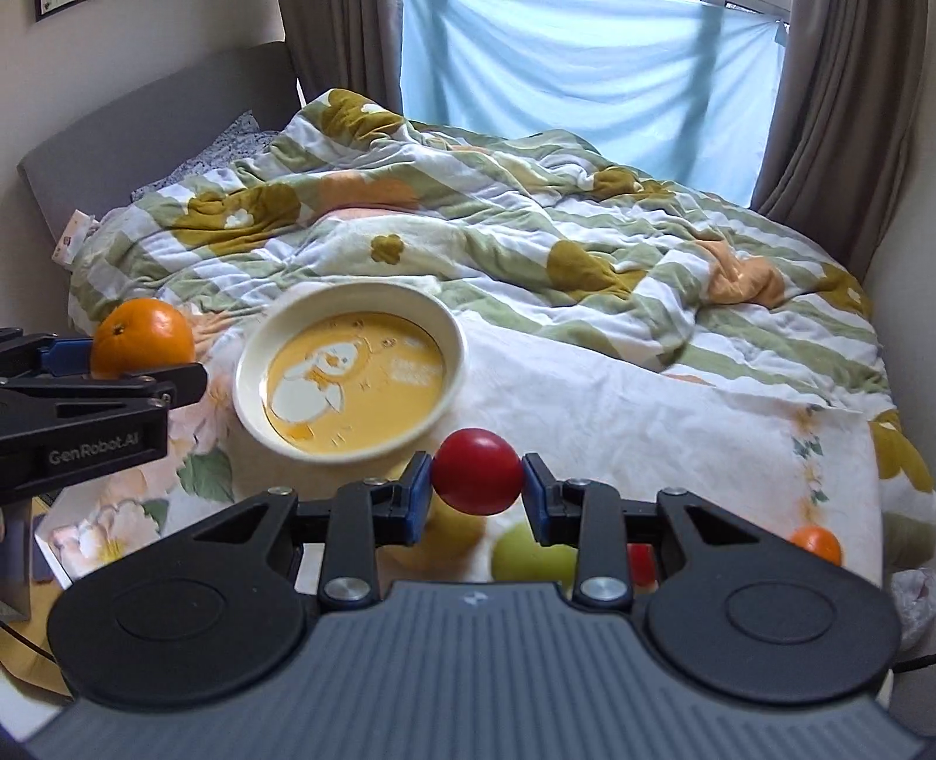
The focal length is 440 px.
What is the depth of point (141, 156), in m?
0.876
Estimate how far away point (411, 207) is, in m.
0.899
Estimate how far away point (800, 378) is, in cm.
58.1
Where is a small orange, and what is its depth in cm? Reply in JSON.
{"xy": [814, 539], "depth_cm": 21.4}
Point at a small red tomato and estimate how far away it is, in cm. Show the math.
Pixel: (475, 468)
Opposite edges: (438, 451), (518, 495)
Size in pixels = √((518 − 438)² + (495 − 451)²) = 91 px
True size ≈ 2.8 cm
Distance = focal length × true size ÷ size in pixels = 440 × 2.8 ÷ 91 = 13.5 cm
